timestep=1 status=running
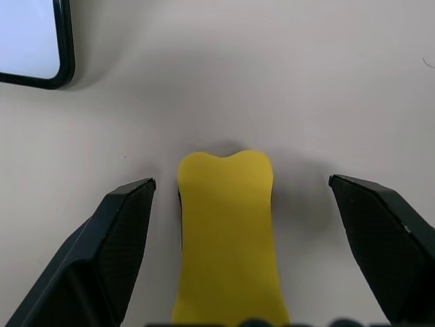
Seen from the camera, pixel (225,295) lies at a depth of 8.4 centimetres.
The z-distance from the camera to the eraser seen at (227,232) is 9.1 centimetres.
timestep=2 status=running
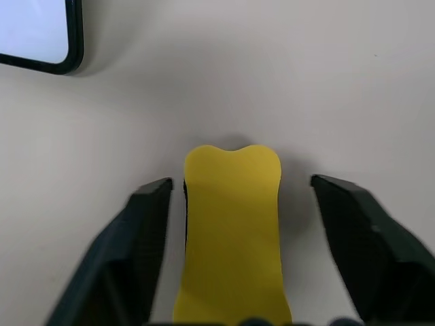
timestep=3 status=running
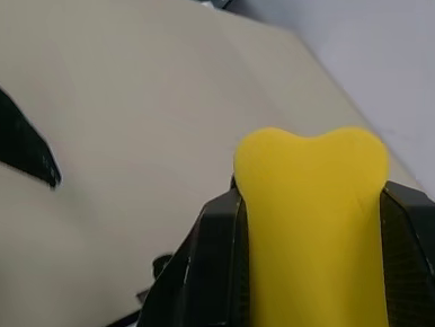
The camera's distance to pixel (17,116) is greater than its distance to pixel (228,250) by 10.5 centimetres.
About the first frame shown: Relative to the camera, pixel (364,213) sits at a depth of 8.0 centimetres.
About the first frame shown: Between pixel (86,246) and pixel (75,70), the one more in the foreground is pixel (86,246).
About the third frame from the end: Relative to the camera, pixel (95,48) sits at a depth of 11.0 centimetres.
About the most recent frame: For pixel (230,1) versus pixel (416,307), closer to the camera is pixel (416,307).
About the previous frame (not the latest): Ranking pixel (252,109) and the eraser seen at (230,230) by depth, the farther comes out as pixel (252,109).
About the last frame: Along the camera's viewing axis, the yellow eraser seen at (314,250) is 8.4 centimetres out.
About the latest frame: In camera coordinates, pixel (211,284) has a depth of 6.5 centimetres.
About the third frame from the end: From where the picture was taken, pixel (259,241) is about 9.1 centimetres away.
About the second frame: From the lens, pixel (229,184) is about 9.5 centimetres away.
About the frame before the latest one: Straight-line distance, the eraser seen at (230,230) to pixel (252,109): 5.3 centimetres.
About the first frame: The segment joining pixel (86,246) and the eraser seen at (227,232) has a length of 4.5 centimetres.
